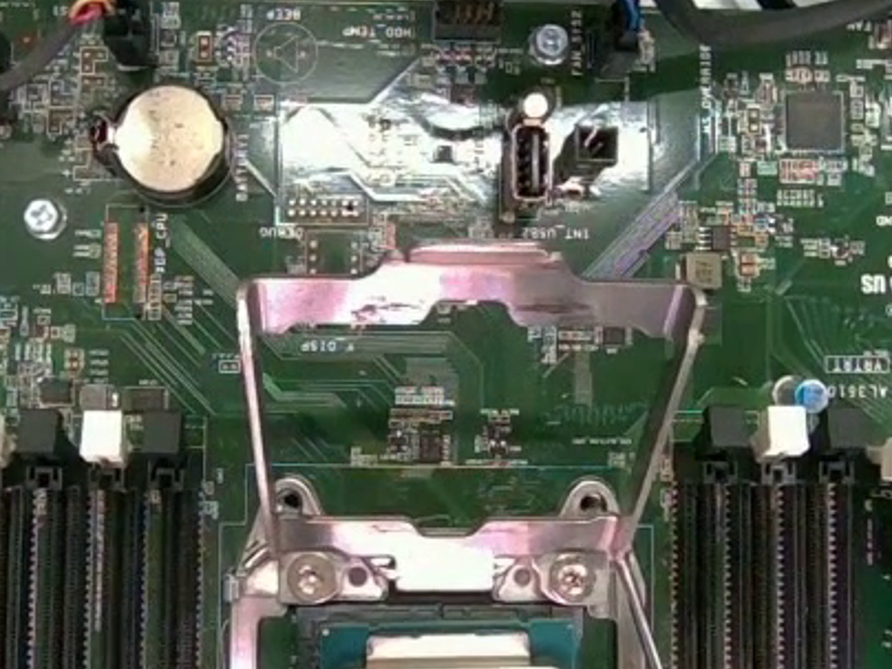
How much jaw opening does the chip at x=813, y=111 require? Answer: Approx. 0.011 meters
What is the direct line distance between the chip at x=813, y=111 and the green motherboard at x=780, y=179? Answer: Approx. 0.015 meters
